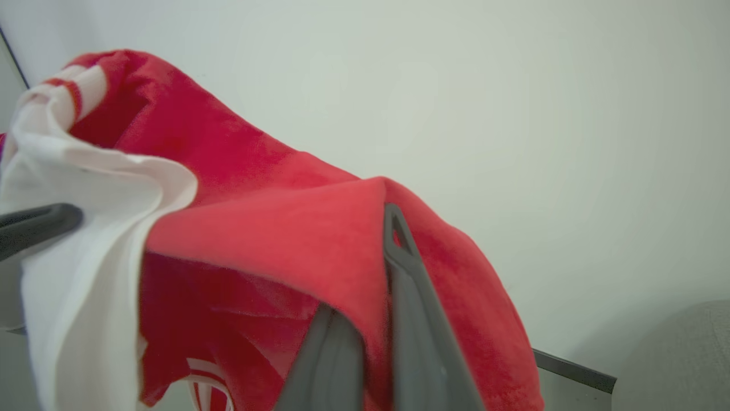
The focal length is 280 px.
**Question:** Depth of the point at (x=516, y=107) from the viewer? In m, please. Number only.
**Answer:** 0.379

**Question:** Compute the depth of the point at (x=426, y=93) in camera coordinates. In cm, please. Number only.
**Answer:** 42.5

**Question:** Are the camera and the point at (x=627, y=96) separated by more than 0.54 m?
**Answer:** no

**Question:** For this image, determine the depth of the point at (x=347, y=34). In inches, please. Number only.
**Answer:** 17.1

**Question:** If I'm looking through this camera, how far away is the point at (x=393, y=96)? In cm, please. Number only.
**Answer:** 44.3

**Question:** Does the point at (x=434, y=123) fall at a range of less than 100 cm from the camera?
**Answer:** yes

